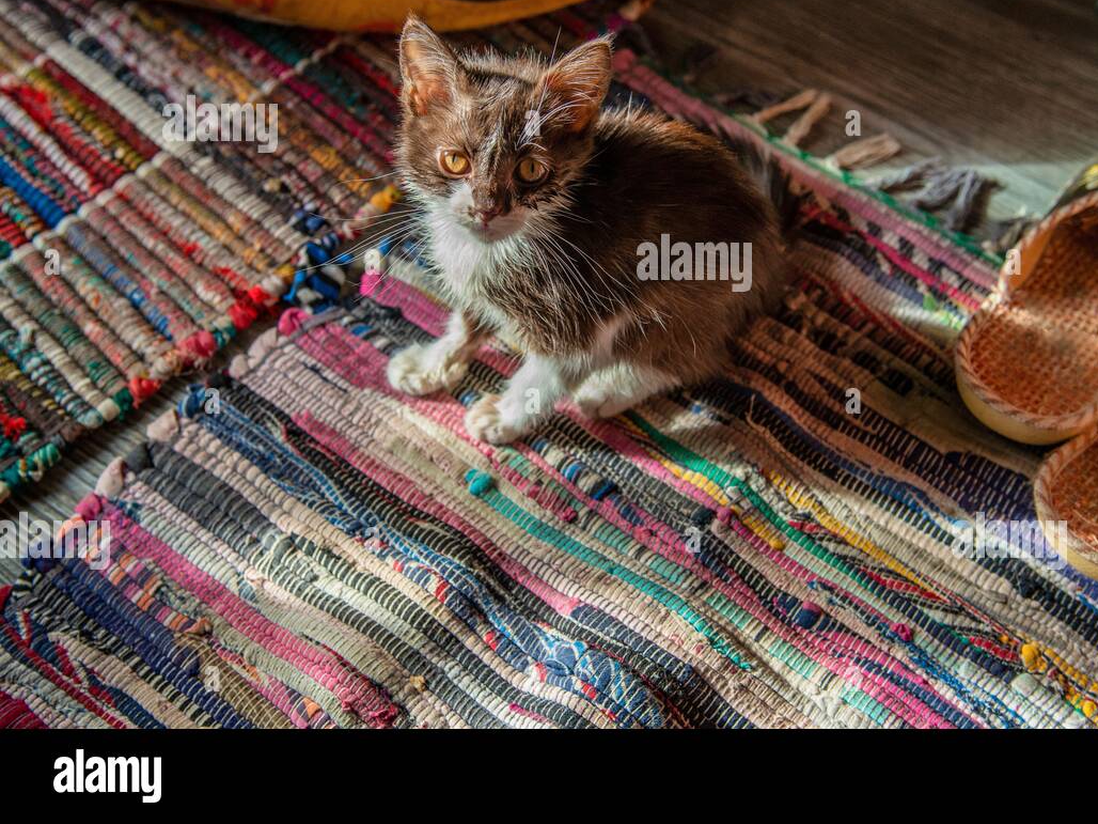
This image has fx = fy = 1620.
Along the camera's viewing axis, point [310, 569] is 0.712 meters out.
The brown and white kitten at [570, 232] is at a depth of 0.669 meters.
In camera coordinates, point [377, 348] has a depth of 0.774 meters.
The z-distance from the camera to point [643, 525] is 0.734 meters.
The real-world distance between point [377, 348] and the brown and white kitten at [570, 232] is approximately 0.154 meters.
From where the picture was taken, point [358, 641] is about 0.695 meters away.
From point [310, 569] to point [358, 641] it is 0.042 meters.
